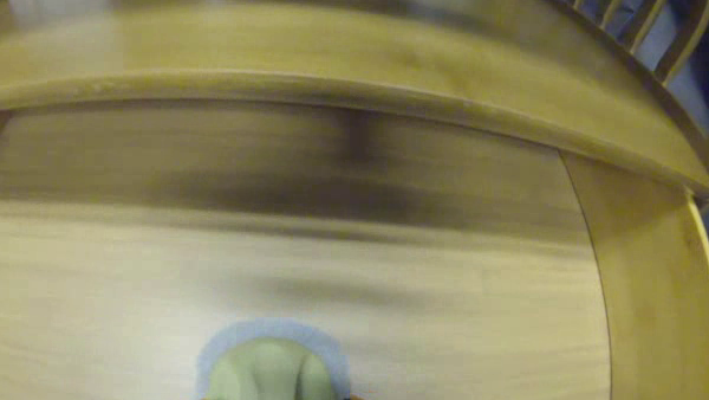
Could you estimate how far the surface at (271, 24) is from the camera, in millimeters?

139 millimeters.

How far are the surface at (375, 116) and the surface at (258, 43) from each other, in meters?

0.170 meters.

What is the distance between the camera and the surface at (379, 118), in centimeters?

28.9 centimeters.

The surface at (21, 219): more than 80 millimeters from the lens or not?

Yep.

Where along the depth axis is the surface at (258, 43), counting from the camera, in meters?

0.127 meters.

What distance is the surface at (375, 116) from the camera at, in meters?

0.289 meters.

